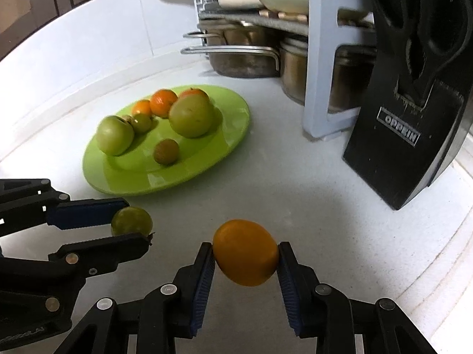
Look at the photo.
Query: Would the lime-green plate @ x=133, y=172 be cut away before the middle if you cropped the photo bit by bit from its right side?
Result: No.
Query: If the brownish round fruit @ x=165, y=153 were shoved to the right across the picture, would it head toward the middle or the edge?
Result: The middle.
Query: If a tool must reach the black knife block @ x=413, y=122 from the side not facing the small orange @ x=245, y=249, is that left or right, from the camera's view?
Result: Right.
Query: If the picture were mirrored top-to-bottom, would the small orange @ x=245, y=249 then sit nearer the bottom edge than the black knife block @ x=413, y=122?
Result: No.
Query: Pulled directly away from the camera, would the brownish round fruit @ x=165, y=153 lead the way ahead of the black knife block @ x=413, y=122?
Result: Yes.
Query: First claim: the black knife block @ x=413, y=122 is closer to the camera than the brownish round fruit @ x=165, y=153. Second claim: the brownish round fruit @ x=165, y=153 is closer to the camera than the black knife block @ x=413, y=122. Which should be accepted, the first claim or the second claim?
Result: The first claim.
